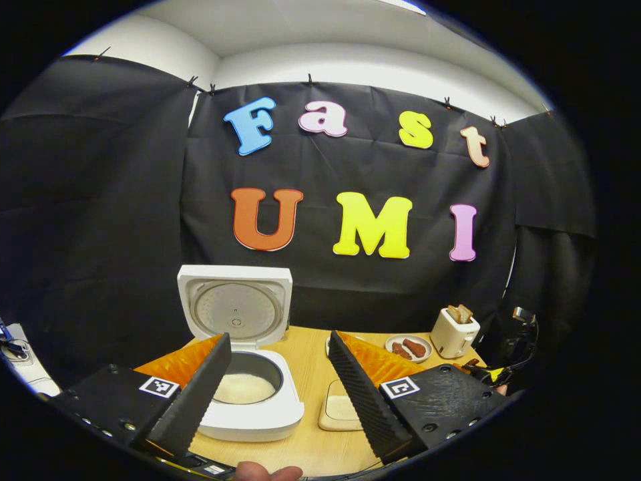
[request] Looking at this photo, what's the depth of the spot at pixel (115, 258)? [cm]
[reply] 48.5 cm
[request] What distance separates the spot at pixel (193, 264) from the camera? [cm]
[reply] 86.0 cm
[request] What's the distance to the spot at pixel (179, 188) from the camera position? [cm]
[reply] 77.9 cm
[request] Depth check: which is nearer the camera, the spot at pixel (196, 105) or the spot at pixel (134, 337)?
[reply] The spot at pixel (134, 337)
